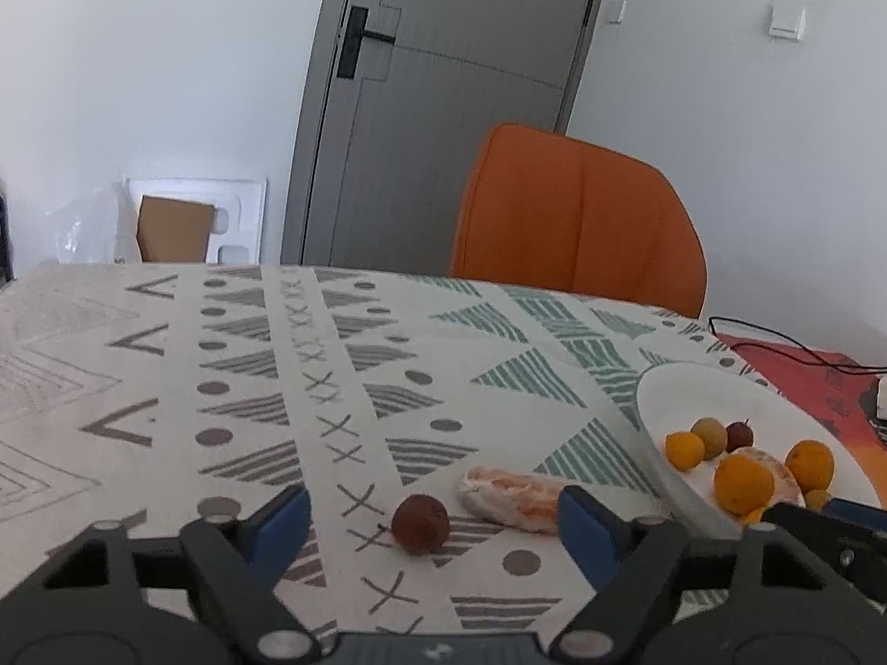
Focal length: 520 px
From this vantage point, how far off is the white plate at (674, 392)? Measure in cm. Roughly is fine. approximately 32 cm
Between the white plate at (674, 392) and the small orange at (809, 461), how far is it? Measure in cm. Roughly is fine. approximately 11 cm
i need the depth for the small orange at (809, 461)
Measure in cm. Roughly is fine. approximately 27 cm
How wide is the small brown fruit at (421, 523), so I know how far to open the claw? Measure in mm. approximately 24 mm
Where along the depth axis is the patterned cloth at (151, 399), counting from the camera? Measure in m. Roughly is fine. approximately 0.24 m
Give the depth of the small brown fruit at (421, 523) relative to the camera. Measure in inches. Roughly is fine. approximately 8 in
